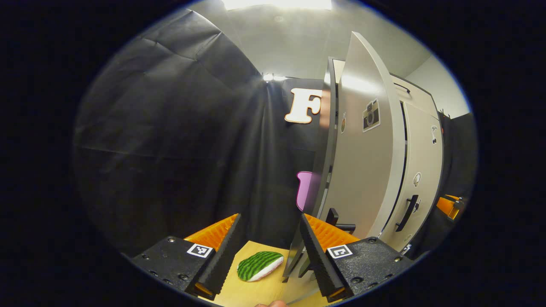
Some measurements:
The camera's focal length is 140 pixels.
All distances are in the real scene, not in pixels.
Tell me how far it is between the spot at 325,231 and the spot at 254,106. approx. 81 centimeters
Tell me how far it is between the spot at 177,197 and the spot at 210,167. approx. 20 centimeters
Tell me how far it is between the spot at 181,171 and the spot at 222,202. approx. 33 centimeters
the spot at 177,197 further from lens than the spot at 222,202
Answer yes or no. no
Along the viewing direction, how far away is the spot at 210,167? approx. 51 centimeters
